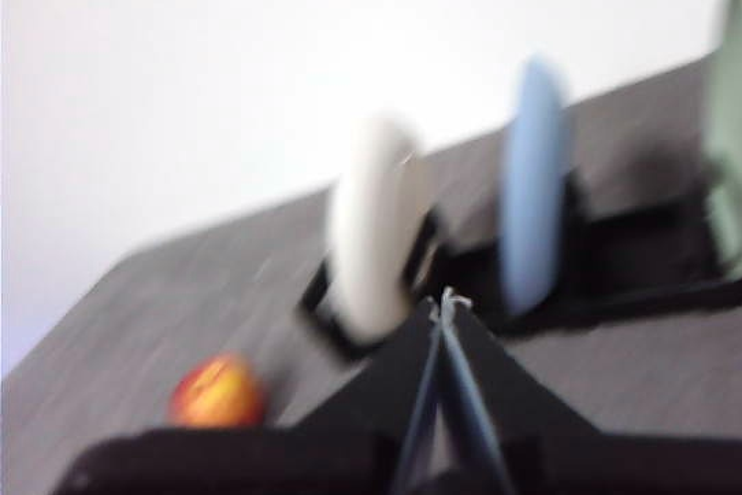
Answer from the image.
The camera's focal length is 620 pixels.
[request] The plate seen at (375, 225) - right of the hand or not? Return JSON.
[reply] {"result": false}
